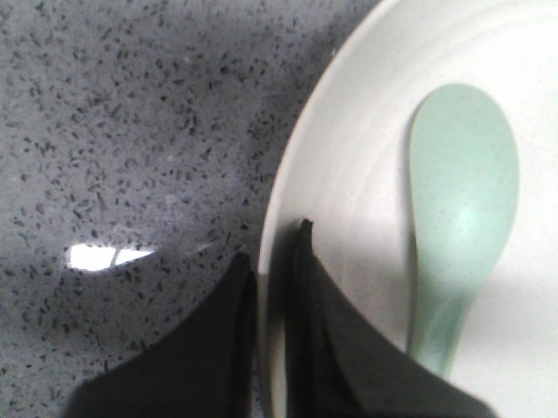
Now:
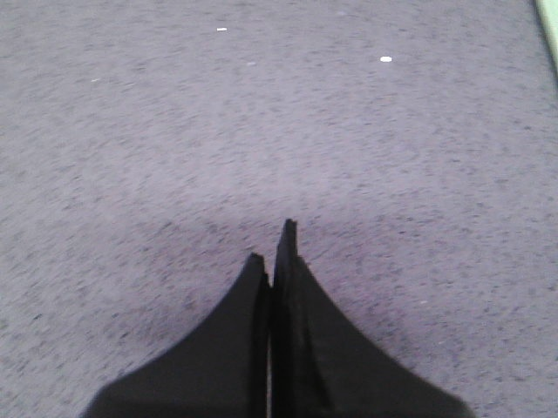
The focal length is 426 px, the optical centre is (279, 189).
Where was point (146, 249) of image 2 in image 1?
[47, 148]
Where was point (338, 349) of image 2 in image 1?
on the gripper
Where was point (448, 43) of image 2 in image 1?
out of view
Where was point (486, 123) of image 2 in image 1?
out of view
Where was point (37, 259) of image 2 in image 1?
out of view
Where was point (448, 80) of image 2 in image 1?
out of view
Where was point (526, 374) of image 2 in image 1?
out of view
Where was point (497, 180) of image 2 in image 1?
out of view
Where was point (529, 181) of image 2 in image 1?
out of view
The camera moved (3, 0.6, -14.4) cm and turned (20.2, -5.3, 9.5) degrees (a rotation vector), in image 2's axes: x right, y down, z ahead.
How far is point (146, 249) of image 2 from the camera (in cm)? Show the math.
Same point in image 1: (47, 148)
Lens distortion: small
Corrected for the turn = (47, 148) rotated by (-20.2, 5.3, -9.5) degrees = (96, 335)
Parallax in y = 335 - 249 = 86 px
Pixels from centre = 335 - 189 = 146 px
Depth = (focal length × move down - pixels from centre × move ahead) / parallax = (426 × 0.6 - 146 × (-14.4)) / 86 = (255.6 - (-2102.4)) / 86 = 2358 / 86 = 27.4 cm
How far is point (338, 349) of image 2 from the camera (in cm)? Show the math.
Same point in image 1: it moves with the camera, so can't triangulate
Depth by eye ≈ 7.4 cm
